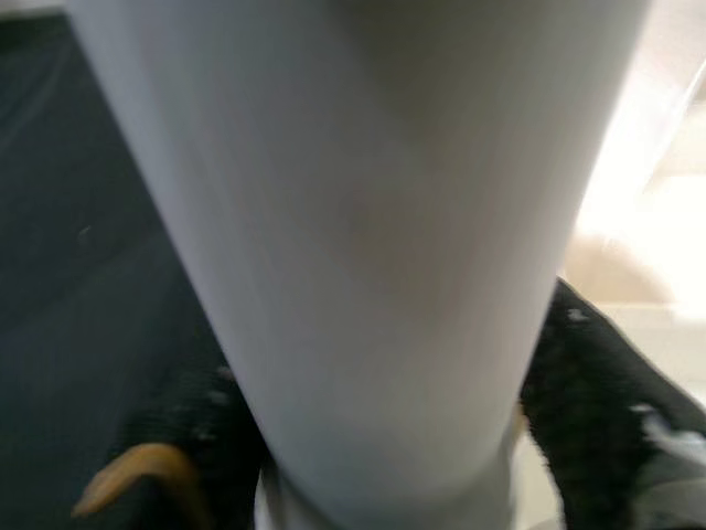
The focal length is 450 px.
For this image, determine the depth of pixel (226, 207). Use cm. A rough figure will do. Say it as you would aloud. Five centimetres.
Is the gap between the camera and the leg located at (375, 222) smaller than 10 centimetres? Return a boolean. True
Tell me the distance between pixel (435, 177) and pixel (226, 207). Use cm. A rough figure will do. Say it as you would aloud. Two centimetres.
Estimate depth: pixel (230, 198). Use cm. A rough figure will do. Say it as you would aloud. Five centimetres.
